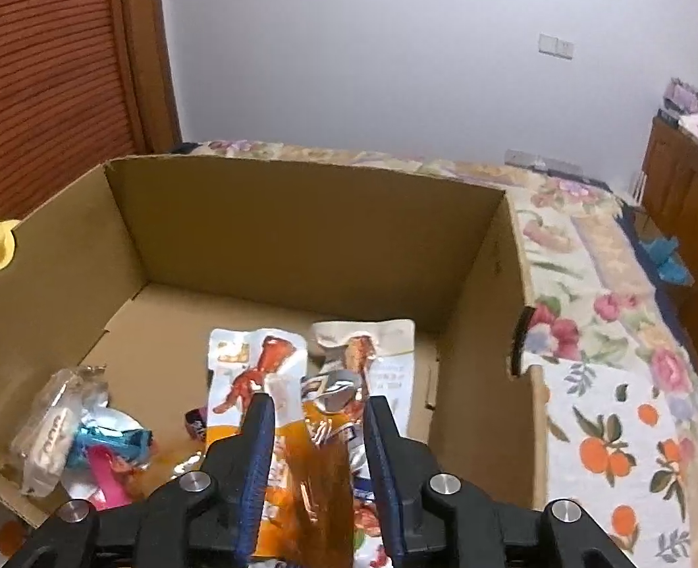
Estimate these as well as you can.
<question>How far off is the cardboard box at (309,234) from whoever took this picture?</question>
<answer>11in</answer>
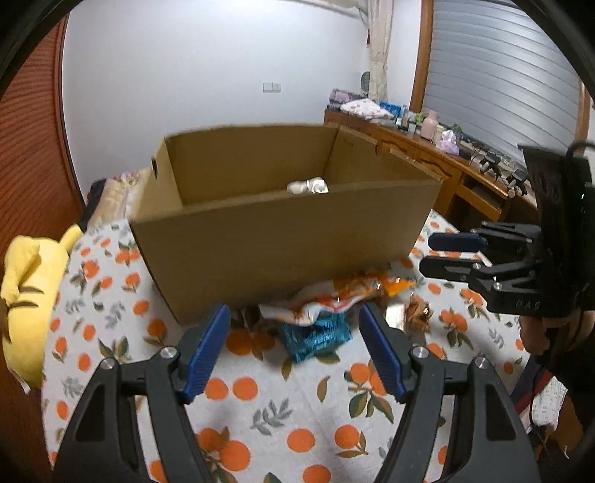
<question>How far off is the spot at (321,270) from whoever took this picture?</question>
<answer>9in</answer>
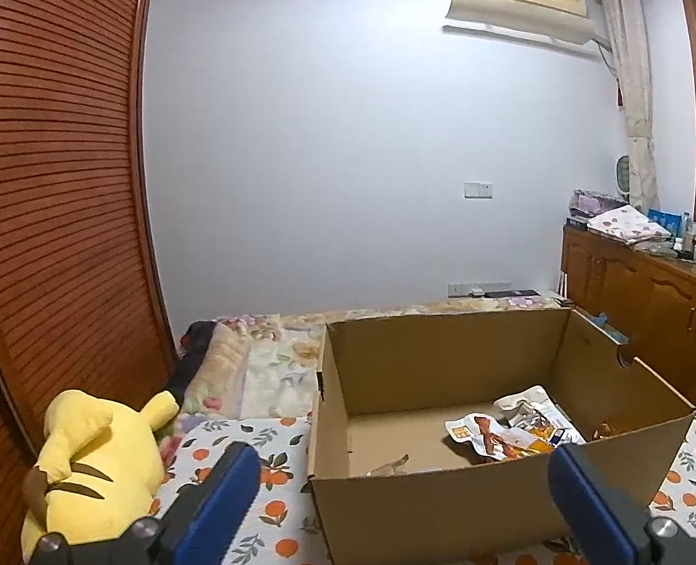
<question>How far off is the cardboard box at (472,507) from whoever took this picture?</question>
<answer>8in</answer>
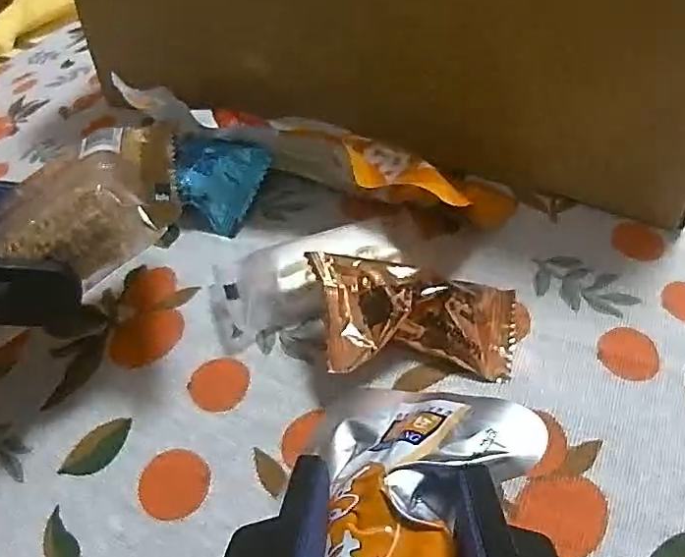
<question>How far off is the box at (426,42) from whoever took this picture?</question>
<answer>8in</answer>
